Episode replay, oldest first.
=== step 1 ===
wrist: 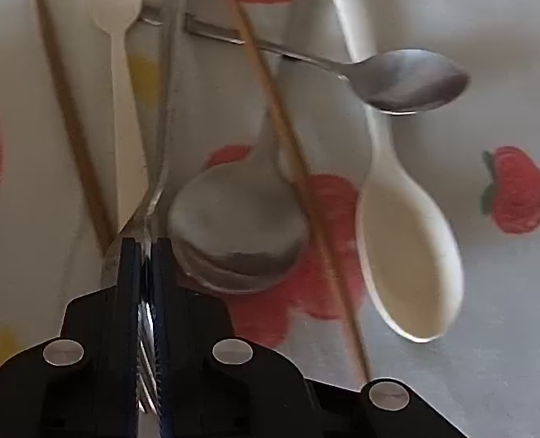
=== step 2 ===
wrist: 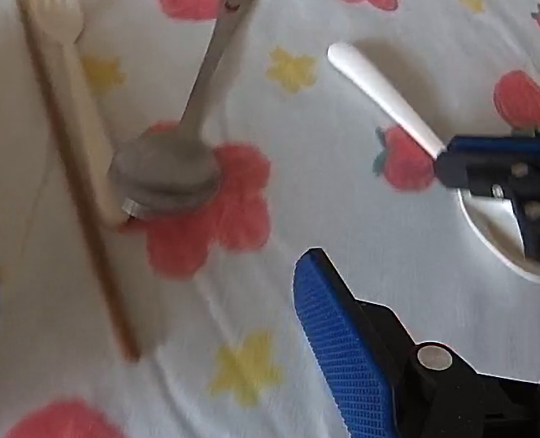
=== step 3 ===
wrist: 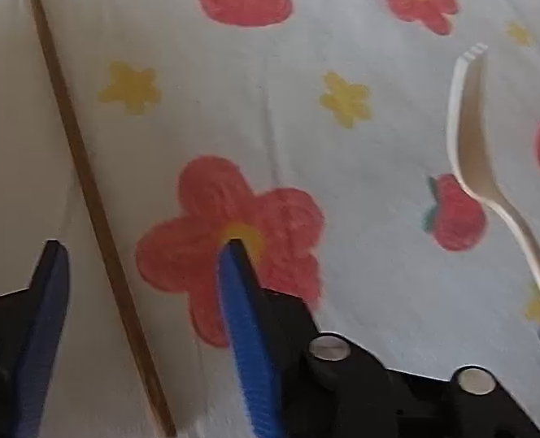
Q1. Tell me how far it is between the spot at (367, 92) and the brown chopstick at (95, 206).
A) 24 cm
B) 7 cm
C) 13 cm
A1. C)

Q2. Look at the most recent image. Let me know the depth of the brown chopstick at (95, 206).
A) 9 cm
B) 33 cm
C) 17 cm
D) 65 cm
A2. C)

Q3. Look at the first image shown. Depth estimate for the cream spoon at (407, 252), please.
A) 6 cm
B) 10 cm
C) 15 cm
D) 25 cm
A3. C)

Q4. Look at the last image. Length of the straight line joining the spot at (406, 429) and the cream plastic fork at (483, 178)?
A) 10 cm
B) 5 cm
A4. A)

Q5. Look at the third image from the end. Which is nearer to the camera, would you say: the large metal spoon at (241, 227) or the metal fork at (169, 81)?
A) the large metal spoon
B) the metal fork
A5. A)

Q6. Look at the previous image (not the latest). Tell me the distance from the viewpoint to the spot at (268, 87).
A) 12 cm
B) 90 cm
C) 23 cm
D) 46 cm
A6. C)

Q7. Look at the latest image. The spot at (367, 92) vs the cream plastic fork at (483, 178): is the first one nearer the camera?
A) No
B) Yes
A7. A)

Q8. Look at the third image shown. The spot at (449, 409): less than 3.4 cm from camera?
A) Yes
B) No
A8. B)

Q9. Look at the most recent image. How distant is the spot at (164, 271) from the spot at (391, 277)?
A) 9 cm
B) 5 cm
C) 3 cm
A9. A)

